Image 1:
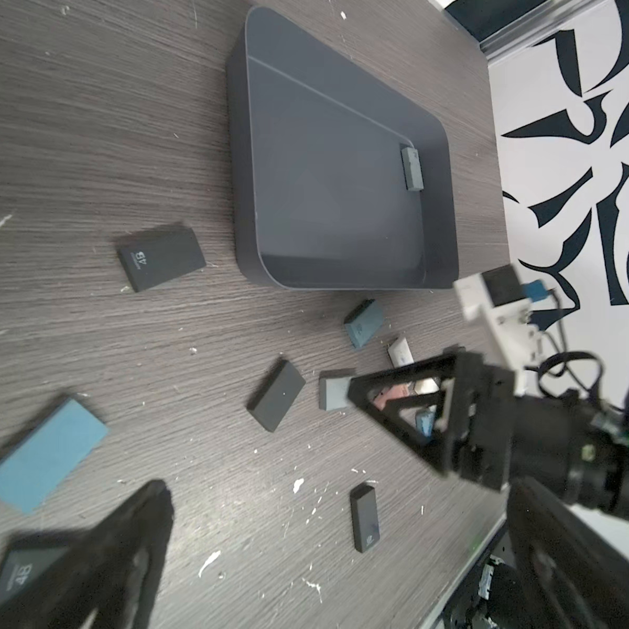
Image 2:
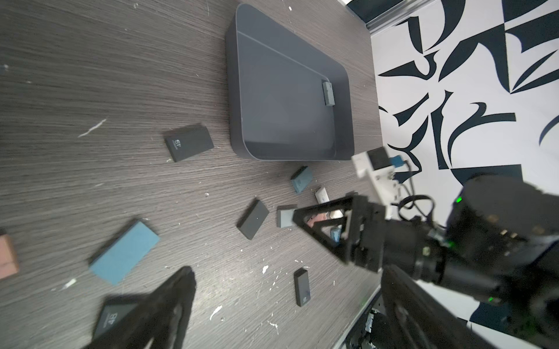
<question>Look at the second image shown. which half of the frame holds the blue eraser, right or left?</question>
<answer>left</answer>
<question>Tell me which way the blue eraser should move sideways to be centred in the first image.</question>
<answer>right</answer>
